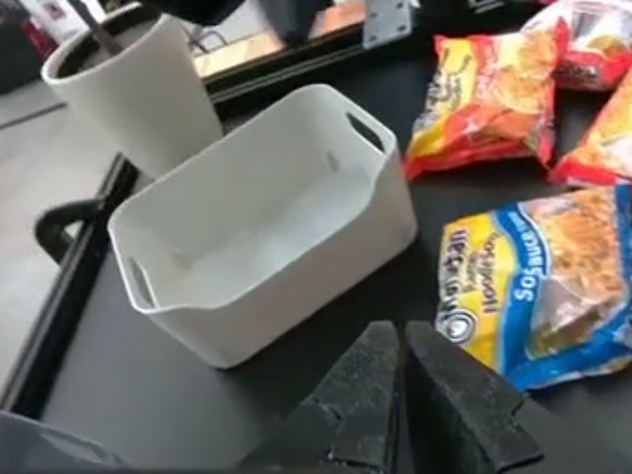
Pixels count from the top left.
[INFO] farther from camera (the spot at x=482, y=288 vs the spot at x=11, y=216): the spot at x=11, y=216
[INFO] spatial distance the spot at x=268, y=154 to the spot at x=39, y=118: 3.17 metres
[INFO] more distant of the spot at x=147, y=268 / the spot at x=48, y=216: the spot at x=48, y=216
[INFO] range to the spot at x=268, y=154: 0.47 metres
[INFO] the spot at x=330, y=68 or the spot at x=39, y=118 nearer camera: the spot at x=330, y=68
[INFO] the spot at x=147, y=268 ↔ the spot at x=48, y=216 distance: 0.21 metres
